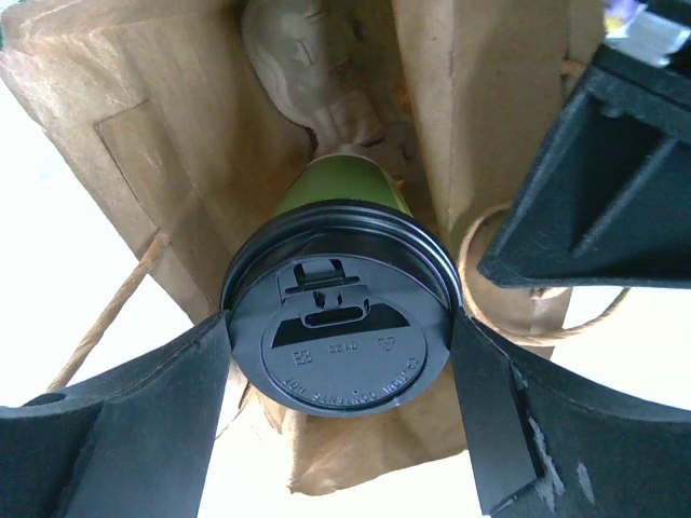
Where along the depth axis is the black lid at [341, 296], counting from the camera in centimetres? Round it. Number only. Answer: 13
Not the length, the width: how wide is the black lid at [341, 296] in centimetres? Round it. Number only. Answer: 7
